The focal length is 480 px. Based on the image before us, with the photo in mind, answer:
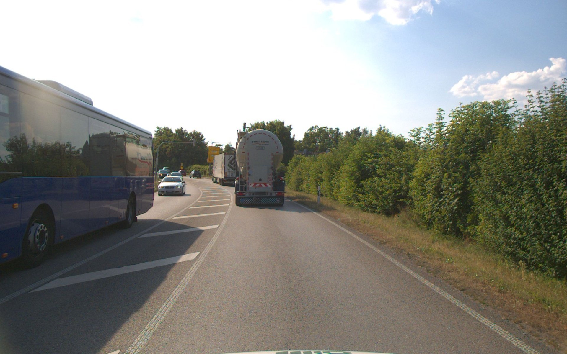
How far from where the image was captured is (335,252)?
9.78m

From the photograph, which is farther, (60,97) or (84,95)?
(84,95)

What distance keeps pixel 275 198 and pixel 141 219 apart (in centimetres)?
933

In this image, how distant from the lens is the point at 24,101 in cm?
714

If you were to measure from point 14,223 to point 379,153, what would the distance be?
17071 mm

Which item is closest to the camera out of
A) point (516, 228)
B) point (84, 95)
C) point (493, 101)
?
point (516, 228)

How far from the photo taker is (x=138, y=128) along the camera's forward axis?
14869 mm

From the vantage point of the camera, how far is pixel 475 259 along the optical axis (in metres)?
9.37

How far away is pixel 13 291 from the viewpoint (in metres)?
6.27

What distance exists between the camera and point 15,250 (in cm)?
691

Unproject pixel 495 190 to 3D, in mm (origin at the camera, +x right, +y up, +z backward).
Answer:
(4500, -332, -10340)

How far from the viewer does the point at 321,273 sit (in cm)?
761

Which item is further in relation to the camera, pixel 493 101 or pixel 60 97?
pixel 493 101

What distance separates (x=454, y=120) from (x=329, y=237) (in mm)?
5330

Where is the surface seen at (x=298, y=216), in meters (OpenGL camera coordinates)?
(0.38, -1.55, -18.26)

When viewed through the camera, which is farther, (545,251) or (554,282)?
(545,251)

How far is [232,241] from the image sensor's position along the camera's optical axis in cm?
1123

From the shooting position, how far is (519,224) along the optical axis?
8772mm

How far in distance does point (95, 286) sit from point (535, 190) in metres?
7.24

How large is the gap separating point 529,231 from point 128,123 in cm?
1047

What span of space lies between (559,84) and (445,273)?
4.09 meters

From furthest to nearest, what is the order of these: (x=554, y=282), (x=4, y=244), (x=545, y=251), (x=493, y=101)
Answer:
1. (x=493, y=101)
2. (x=545, y=251)
3. (x=554, y=282)
4. (x=4, y=244)

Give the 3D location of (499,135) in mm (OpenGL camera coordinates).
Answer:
(4592, 802, -10353)
